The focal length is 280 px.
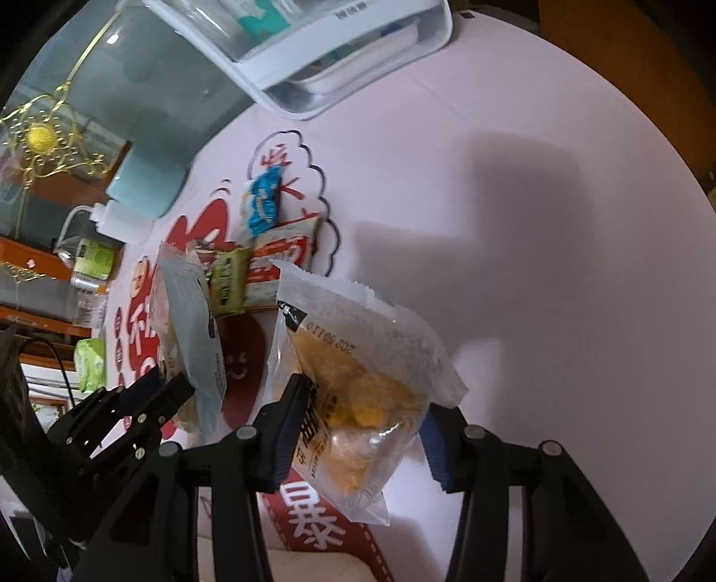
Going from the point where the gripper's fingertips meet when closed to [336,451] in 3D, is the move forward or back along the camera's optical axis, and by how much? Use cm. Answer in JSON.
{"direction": "back", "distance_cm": 2.8}

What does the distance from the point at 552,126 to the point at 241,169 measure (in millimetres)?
333

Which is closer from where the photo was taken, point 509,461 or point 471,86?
point 509,461

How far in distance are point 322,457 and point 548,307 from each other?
149mm

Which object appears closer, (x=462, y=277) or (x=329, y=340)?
(x=329, y=340)

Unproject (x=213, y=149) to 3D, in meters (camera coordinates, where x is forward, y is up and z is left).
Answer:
(0.334, 0.251, 0.230)

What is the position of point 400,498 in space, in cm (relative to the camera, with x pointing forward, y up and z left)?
(14.7, -12.5, -2.7)

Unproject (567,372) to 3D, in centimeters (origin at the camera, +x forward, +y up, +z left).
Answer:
(12.4, -3.8, -12.4)

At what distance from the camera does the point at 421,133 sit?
0.193 metres

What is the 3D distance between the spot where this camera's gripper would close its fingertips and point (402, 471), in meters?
0.076

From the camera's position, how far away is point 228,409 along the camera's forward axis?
21.5 centimetres

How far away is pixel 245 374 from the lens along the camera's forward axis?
21.4 cm

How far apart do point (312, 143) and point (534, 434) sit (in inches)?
12.12

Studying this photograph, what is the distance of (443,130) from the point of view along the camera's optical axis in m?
0.185

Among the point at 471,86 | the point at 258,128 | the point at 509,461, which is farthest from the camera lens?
the point at 258,128

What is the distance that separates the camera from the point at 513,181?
0.157 m

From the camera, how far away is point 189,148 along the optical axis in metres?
0.372

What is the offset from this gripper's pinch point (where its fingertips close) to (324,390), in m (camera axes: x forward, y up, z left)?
(-0.030, 0.006, 0.014)

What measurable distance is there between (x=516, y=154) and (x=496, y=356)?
0.151m

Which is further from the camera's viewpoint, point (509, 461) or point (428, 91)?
point (428, 91)

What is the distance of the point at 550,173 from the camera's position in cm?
14.6

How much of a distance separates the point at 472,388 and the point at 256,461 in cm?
12.6

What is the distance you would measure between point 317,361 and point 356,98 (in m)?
0.280

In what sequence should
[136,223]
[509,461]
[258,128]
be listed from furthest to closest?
[136,223] > [258,128] > [509,461]

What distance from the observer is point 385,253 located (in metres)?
0.185

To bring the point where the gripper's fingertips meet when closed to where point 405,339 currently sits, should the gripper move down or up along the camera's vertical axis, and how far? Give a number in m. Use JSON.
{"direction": "up", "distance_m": 0.026}

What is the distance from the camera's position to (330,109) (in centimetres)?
24.4
